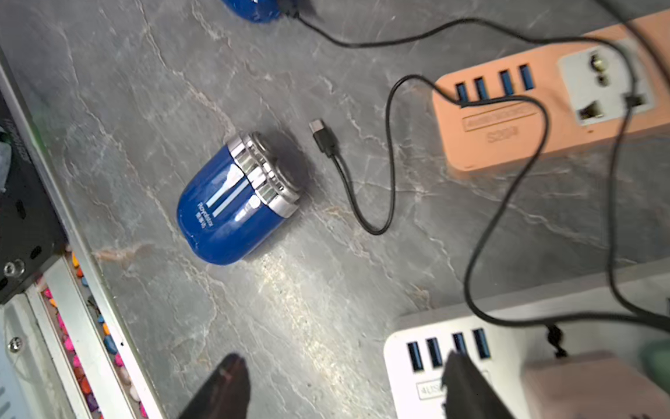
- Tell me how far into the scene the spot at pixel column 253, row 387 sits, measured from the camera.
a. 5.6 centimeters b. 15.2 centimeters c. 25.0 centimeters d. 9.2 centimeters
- c. 25.0 centimeters
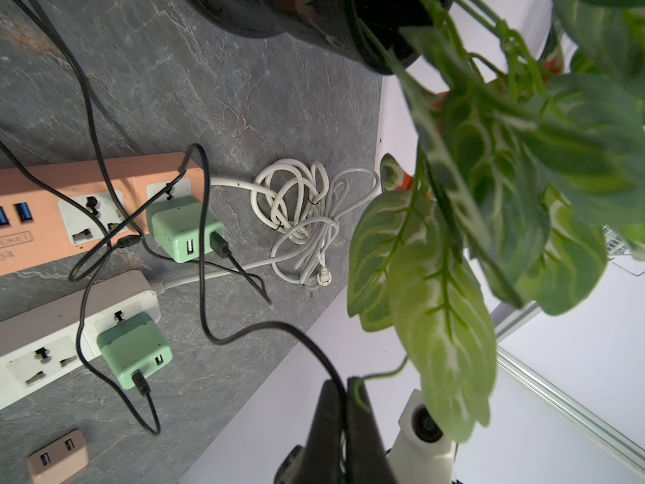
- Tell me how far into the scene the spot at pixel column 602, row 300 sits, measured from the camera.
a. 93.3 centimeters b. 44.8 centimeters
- b. 44.8 centimeters
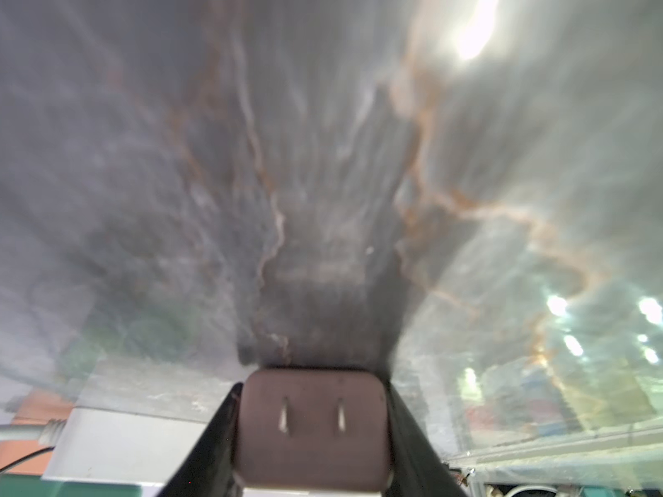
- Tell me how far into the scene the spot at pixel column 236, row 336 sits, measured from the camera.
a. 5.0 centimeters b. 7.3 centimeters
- b. 7.3 centimeters
